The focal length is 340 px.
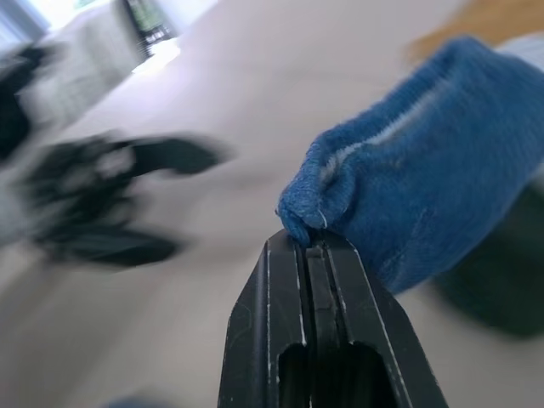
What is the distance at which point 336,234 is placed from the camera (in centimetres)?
8.4

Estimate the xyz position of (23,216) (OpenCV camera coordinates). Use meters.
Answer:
(-0.131, 0.007, 0.178)

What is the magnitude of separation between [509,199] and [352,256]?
55 millimetres

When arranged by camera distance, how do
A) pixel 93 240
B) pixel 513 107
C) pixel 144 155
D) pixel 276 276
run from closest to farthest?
1. pixel 276 276
2. pixel 513 107
3. pixel 93 240
4. pixel 144 155

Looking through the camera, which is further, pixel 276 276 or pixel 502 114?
pixel 502 114

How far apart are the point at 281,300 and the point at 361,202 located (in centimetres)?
4.2

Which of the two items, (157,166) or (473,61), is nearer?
(473,61)

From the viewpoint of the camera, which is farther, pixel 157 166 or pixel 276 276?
pixel 157 166

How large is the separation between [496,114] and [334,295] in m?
0.071

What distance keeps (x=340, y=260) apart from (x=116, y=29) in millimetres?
1151

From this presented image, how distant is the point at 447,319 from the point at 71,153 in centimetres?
21.4

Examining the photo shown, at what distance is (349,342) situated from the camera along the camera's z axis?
0.056 m

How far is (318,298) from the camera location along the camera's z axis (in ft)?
0.212

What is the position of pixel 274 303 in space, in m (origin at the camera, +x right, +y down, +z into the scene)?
(0.001, 0.018, 0.063)

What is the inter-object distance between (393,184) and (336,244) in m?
0.028

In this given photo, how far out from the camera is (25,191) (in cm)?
17.8

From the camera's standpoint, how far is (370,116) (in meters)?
0.104

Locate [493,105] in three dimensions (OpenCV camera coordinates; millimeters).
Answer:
(63, -27, 92)

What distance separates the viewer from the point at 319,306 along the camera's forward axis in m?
0.063

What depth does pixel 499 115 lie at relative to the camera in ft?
0.300

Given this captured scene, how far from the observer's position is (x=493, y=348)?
5.09 inches

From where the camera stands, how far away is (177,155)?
0.201 m

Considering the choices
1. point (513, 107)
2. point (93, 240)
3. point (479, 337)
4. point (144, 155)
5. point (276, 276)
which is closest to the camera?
point (276, 276)
